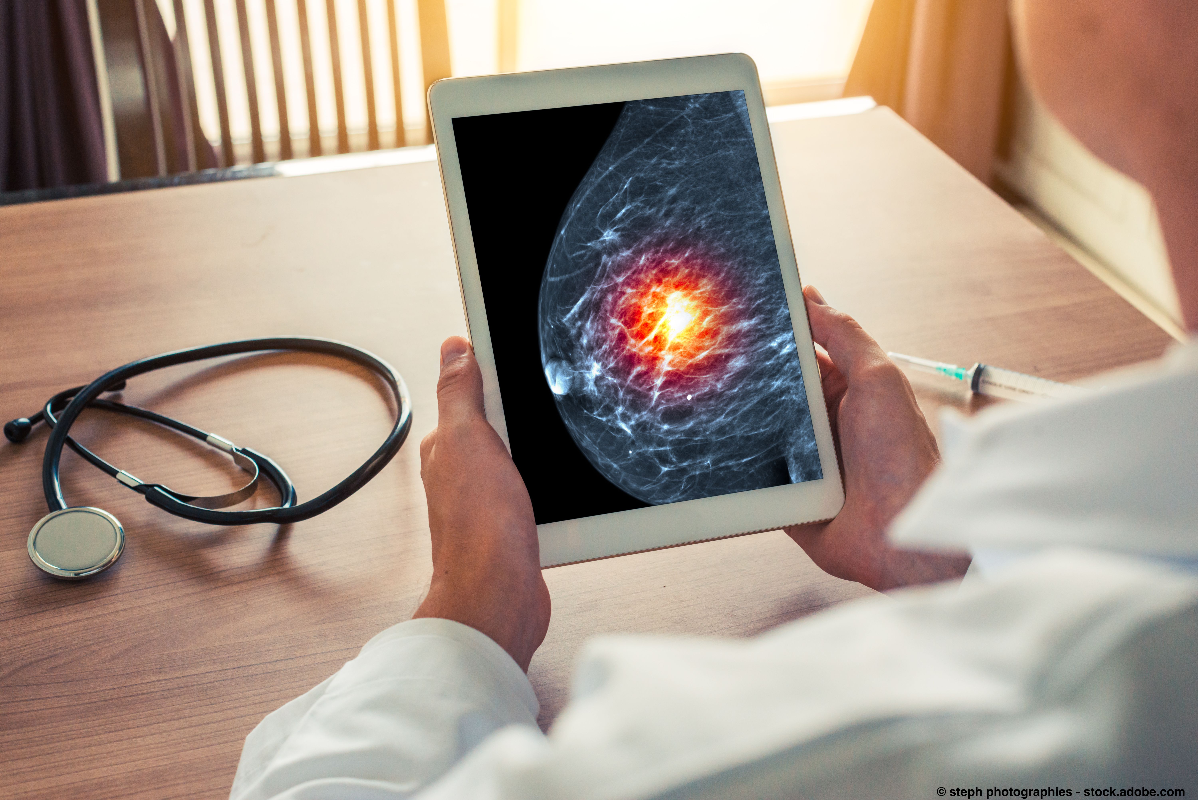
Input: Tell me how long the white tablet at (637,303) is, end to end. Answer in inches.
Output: 9
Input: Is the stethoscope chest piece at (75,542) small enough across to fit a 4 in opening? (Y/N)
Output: Y.
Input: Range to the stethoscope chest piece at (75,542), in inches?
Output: 20
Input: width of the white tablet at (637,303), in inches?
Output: 6
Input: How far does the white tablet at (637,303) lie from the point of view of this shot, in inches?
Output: 21
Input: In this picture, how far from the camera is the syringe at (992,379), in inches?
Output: 24
